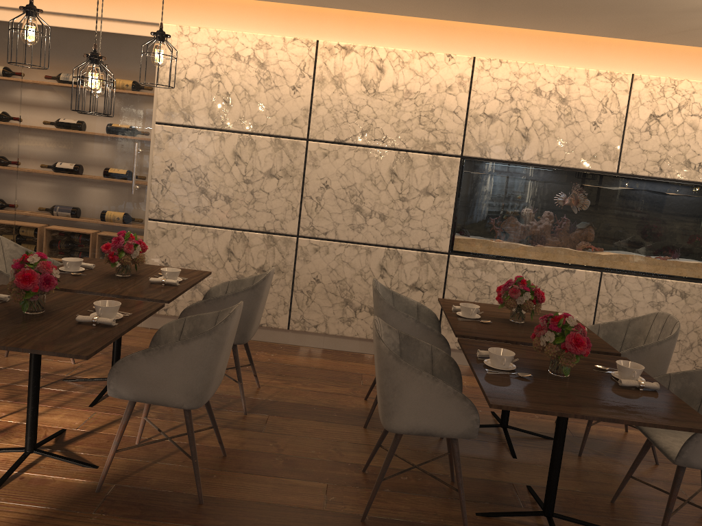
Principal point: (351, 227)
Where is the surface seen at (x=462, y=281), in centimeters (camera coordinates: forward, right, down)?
(497, 91, 44)

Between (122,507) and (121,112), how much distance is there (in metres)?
3.30

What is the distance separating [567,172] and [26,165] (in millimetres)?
4436

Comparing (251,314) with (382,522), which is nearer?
(382,522)

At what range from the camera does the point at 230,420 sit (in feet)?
11.7

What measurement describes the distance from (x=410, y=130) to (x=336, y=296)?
1489mm

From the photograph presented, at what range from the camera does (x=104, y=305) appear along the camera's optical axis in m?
2.93

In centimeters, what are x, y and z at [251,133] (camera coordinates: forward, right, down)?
(491, -80, -76)

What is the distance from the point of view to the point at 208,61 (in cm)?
485

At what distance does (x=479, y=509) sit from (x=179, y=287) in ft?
6.76

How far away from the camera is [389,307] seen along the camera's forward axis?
11.7 ft

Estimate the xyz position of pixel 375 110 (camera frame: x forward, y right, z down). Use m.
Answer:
(4.85, 0.19, -0.94)

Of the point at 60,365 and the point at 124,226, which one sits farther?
the point at 124,226

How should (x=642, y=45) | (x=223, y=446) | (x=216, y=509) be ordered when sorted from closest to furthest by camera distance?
(x=216, y=509) < (x=223, y=446) < (x=642, y=45)

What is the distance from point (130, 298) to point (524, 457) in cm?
241

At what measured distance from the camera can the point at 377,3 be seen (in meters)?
4.09

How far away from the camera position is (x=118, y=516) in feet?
8.38

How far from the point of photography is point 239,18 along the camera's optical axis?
15.9ft

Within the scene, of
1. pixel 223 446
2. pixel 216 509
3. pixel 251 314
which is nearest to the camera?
pixel 216 509

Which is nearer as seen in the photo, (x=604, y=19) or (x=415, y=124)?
(x=604, y=19)

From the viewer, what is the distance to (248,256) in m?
5.01

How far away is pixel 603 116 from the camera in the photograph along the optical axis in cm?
479

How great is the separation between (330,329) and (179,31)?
8.84 ft
